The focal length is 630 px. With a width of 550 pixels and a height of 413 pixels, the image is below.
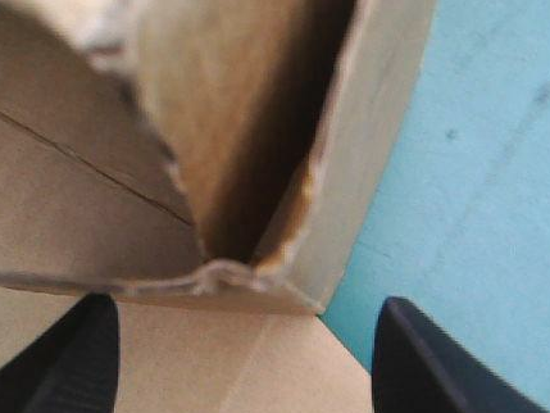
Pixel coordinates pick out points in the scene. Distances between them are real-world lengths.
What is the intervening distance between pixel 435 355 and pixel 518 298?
0.156 m

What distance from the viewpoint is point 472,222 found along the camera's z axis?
0.245 metres

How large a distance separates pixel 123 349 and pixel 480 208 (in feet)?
0.478

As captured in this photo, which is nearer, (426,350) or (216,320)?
(426,350)

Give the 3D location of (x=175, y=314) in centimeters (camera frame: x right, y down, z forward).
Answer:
(-3.8, 4.2, 24.4)

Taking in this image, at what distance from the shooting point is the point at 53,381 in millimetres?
86

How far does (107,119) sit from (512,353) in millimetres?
178

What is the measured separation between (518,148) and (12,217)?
0.202 metres

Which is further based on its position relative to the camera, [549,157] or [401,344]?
[549,157]

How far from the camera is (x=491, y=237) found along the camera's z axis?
244 mm

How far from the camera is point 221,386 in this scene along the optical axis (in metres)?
0.240

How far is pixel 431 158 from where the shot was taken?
250 millimetres

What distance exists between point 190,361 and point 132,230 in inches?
2.17

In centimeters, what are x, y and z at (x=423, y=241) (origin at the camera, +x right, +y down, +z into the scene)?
(5.6, 1.3, 24.5)

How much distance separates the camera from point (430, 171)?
9.83 inches

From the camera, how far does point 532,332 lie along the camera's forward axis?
23.8cm

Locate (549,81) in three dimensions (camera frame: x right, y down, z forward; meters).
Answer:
(0.106, -0.049, 0.252)

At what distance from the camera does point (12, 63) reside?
0.867 ft

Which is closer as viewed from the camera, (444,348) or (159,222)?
(444,348)

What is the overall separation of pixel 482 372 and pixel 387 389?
22 millimetres

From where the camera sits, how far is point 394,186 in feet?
0.818
